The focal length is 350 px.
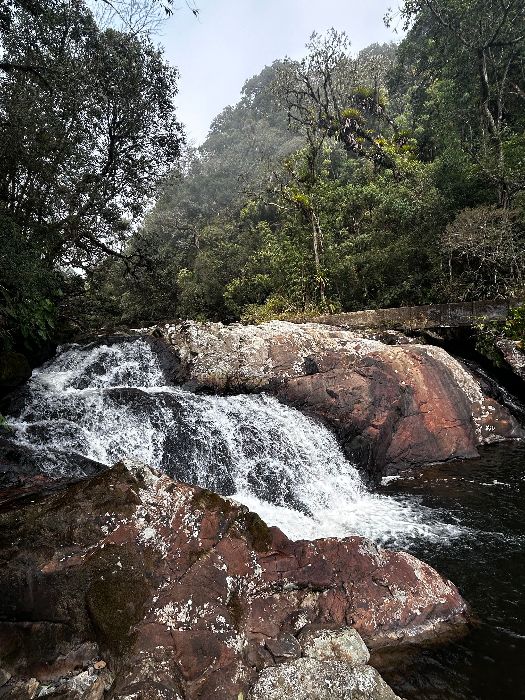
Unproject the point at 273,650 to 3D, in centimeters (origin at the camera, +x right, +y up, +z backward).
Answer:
(8, -234, -274)

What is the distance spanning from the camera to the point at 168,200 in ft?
110

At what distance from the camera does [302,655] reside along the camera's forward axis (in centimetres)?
271

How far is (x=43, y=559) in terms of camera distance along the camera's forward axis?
285cm

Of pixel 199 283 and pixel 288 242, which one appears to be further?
pixel 199 283

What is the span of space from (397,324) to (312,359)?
139 inches

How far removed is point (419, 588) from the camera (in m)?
3.43

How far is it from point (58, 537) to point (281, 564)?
2.01 m

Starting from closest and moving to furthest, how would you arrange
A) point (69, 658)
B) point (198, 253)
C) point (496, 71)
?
point (69, 658) < point (496, 71) < point (198, 253)

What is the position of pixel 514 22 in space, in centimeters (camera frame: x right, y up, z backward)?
(809, 1054, -1134)

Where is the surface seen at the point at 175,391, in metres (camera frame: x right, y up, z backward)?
(-1.79, -0.85, -7.27)

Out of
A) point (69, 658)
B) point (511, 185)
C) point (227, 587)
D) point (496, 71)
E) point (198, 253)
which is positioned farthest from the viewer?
point (198, 253)

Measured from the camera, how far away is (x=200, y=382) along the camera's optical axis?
7766 millimetres

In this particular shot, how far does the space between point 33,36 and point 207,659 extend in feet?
35.4

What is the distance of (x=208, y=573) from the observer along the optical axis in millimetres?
3100

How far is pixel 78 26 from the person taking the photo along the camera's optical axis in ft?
25.4

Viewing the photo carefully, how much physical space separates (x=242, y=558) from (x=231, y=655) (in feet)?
2.36

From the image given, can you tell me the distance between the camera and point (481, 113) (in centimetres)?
1205

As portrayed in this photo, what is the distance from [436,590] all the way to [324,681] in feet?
5.32

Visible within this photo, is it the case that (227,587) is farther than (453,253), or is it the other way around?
(453,253)

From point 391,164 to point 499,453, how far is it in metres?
14.6

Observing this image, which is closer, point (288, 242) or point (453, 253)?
point (453, 253)

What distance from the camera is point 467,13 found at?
11297 mm
